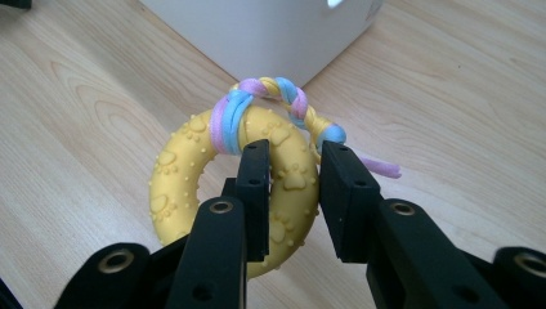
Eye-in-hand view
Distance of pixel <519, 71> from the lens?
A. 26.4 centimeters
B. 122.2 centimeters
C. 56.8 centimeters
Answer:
A.
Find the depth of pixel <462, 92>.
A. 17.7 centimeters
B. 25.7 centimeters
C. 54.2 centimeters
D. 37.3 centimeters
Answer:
B.
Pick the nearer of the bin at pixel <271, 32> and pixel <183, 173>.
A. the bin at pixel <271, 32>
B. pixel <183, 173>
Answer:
B.
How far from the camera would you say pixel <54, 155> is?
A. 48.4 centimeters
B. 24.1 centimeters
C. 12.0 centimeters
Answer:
B.
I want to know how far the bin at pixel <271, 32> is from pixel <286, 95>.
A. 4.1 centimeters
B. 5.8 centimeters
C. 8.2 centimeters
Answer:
B.
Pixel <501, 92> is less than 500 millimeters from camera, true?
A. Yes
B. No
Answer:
A.
